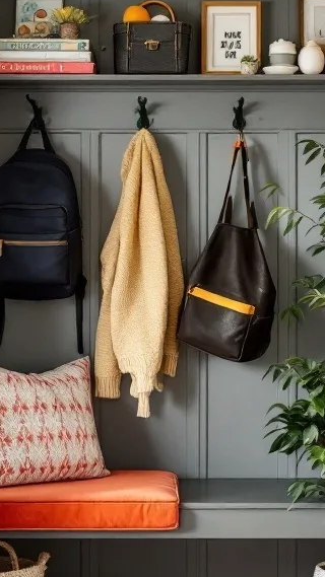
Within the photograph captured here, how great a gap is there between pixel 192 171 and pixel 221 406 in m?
0.80

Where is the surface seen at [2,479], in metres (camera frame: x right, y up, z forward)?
(-0.49, -0.58, 3.28)

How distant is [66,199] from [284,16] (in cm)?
96

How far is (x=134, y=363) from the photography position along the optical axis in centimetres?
348

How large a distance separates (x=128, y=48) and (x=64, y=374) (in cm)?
107

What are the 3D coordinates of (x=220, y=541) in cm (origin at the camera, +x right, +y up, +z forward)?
(20, -85, 362)

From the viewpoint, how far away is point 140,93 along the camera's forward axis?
11.8ft

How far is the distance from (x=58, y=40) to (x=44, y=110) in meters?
0.27

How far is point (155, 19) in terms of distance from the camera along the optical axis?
11.3 feet

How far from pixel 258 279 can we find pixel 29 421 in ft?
2.78

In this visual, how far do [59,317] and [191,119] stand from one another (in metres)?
0.81

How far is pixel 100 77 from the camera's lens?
3.42 meters

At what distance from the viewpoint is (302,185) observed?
360 centimetres

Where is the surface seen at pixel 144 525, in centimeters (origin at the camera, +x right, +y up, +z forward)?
(-5, -71, 321)

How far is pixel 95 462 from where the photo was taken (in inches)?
135

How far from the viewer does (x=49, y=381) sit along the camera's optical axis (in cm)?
344

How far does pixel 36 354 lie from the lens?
3.64 metres

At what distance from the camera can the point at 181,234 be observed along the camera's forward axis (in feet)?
11.9
